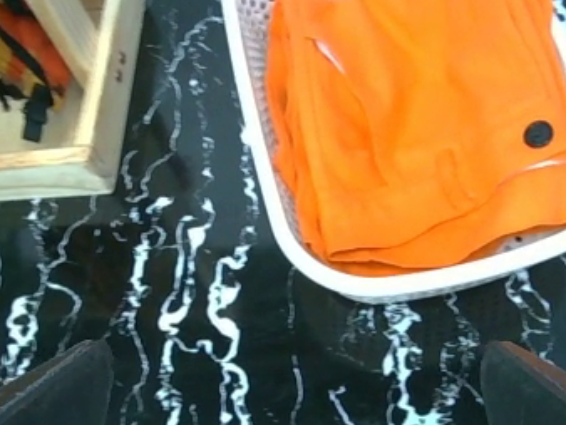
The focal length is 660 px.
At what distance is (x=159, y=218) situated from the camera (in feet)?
1.859

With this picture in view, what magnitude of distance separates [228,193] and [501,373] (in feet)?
1.474

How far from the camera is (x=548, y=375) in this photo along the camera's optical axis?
0.368 ft

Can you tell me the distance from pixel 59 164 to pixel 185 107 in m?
0.132

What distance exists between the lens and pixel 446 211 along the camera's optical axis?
1.564 ft

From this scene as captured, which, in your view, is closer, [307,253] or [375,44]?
[307,253]

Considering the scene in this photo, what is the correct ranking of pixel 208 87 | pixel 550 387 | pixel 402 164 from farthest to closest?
1. pixel 208 87
2. pixel 402 164
3. pixel 550 387

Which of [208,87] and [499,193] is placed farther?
[208,87]

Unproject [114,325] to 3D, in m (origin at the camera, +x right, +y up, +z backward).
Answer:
(-0.135, -0.091, -0.523)

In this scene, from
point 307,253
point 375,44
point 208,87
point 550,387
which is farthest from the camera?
point 208,87

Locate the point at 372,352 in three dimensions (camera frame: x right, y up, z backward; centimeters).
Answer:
(6.7, -10.4, -47.9)

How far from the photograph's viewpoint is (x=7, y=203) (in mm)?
599

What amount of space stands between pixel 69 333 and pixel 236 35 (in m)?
0.273

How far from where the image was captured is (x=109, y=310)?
53.0cm

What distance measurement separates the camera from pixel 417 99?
541 millimetres

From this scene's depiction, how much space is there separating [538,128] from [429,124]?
98mm

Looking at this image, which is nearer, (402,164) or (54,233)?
(402,164)

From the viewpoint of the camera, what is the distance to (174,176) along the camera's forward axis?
0.585m

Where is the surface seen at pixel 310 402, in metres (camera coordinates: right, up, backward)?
(0.020, -0.138, -0.468)

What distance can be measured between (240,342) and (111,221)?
0.164 meters

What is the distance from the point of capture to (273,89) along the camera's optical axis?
0.548 metres

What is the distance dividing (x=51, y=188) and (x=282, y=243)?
9.94 inches

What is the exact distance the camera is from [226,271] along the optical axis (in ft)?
1.741
